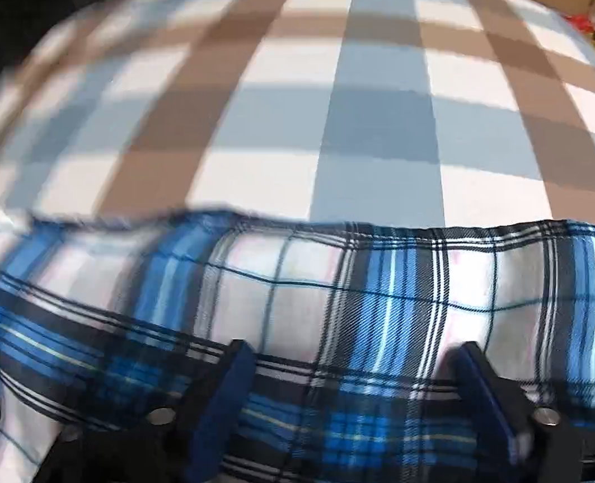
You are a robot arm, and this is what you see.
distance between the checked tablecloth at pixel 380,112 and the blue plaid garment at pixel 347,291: 10 centimetres
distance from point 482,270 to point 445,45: 18 centimetres
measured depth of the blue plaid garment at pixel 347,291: 12 centimetres
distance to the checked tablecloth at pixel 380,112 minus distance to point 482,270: 6 centimetres
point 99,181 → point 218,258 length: 10 centimetres
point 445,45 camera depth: 21 centimetres
